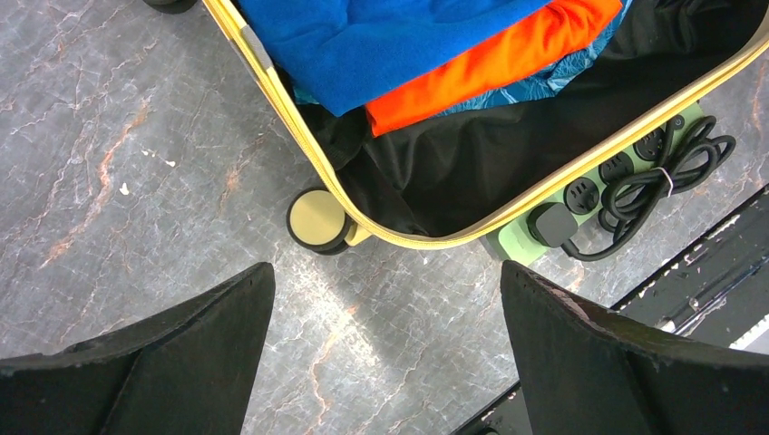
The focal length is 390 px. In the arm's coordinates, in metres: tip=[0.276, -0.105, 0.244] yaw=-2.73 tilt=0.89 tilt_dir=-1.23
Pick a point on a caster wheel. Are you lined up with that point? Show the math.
Caster wheel: at (318, 222)
Spot straight below the gripper: (367, 238)
Gap right in the image: about -0.042 m
Gap up in the image: about 0.016 m
Image right, in the arm's axes = (cos(yaw), sin(yaw)) = (cos(-2.73), sin(-2.73)) = (-0.916, -0.400)
Image up, in the arm's axes = (-sin(yaw), cos(yaw)) = (0.400, -0.916)
Move = gap right * image right + gap up * image up = -0.042 * (-0.916, -0.400) + 0.016 * (0.400, -0.916) = (0.045, 0.002) m
Goal = tip + move = (0.276, -0.105) + (0.045, 0.002) = (0.321, -0.103) m
Distance to move = sqrt(0.045^2 + 0.002^2) = 0.045 m
Lined up (within 0.02 m)? 0.045 >= 0.02, so no
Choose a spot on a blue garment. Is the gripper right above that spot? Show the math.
Blue garment: at (351, 47)
Spot straight below the gripper: (367, 238)
Gap right in the image: about -0.014 m
Gap up in the image: about 0.149 m
Image right, in the arm's axes = (cos(yaw), sin(yaw)) = (cos(-2.73), sin(-2.73)) = (-0.916, -0.400)
Image up, in the arm's axes = (-sin(yaw), cos(yaw)) = (0.400, -0.916)
Move = gap right * image right + gap up * image up = -0.014 * (-0.916, -0.400) + 0.149 * (0.400, -0.916) = (0.072, -0.131) m
Goal = tip + move = (0.276, -0.105) + (0.072, -0.131) = (0.348, -0.236) m
Distance to move = sqrt(0.072^2 + (-0.131)^2) = 0.149 m
Lined up (within 0.02 m)? 0.149 >= 0.02, so no
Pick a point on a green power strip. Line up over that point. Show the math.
Green power strip: at (513, 244)
Spot straight below the gripper: (367, 238)
Gap right in the image: about 0.137 m
Gap up in the image: about -0.006 m
Image right, in the arm's axes = (cos(yaw), sin(yaw)) = (cos(-2.73), sin(-2.73)) = (-0.916, -0.400)
Image up, in the arm's axes = (-sin(yaw), cos(yaw)) = (0.400, -0.916)
Move = gap right * image right + gap up * image up = 0.137 * (-0.916, -0.400) + (-0.006) * (0.400, -0.916) = (-0.128, -0.049) m
Goal = tip + move = (0.276, -0.105) + (-0.128, -0.049) = (0.148, -0.154) m
Distance to move = sqrt((-0.128)^2 + (-0.049)^2) = 0.137 m
Lined up already (within 0.02 m)? 0.137 >= 0.02, so no
